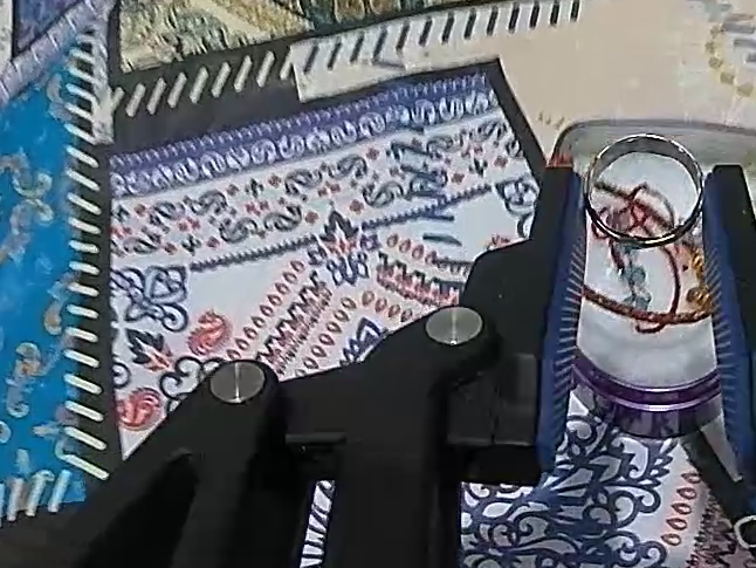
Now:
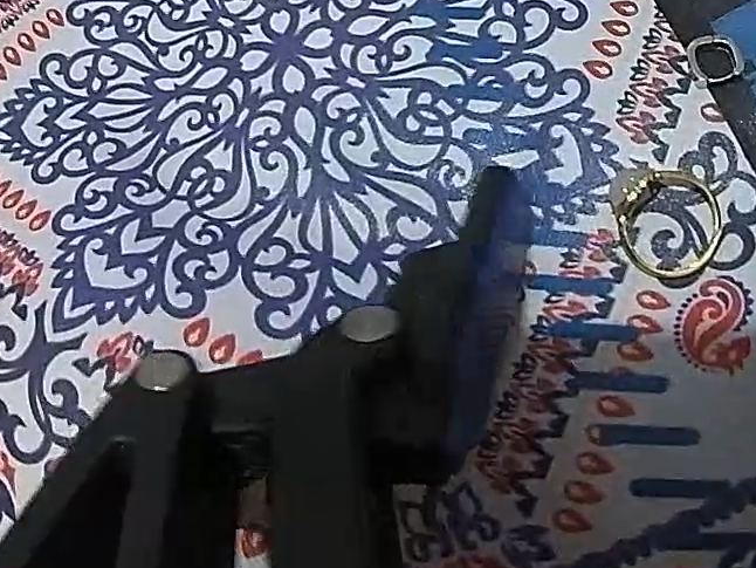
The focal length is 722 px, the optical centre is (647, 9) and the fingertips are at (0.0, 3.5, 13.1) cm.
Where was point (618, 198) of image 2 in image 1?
out of view
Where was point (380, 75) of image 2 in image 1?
[512, 547]
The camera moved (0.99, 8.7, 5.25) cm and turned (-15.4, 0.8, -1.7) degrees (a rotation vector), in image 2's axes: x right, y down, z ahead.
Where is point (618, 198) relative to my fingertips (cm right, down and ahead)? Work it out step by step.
Same point in image 1: out of view, so can't triangulate
Depth ≈ 12.4 cm
Right of the camera = (x − centre x) × depth ÷ focal length = (618 − 647) × 12.4 ÷ 722 = -0.5 cm
Down from the camera = (y − centre y) × depth ÷ focal length = (198 − 9) × 12.4 ÷ 722 = 3.2 cm
Offset = (right, down, depth) − fingertips = (-0.5, 3.2, 12.4) − (0.0, 3.5, 13.1) = (-0.5, -0.3, -0.7) cm
Between the fingers? yes
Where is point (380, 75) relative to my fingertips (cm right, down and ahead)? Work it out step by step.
Same point in image 1: (512, 547)
Lens distortion: too large to triangulate
Depth ≈ 13.4 cm
Right of the camera ≈ -5.2 cm
Down from the camera ≈ 1.3 cm
Offset = (right, down, depth) − fingertips = (-5.2, 1.3, 13.4) − (0.0, 3.5, 13.1) = (-5.2, -2.2, 0.3) cm
Between the fingers? no
